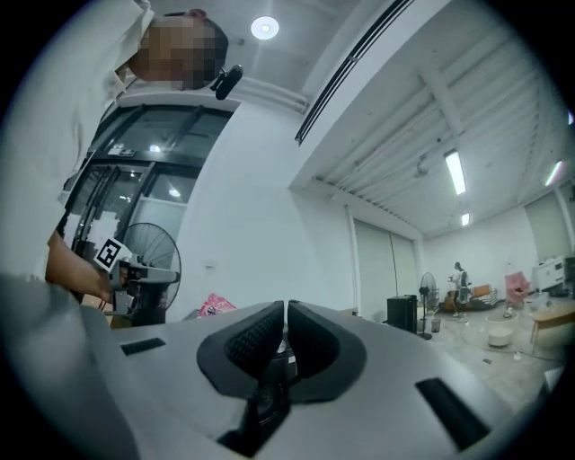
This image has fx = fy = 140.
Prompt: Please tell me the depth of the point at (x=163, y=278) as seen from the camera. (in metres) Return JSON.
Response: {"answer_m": 0.211}

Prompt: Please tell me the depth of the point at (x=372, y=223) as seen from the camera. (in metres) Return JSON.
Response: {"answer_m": 2.940}

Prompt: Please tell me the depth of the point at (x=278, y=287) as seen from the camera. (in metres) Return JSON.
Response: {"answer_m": 1.481}

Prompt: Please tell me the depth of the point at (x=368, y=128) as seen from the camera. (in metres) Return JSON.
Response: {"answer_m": 1.199}

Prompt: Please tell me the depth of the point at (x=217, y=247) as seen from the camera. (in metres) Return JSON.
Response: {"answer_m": 1.342}

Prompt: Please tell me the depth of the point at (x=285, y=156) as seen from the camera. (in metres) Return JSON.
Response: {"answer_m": 2.152}

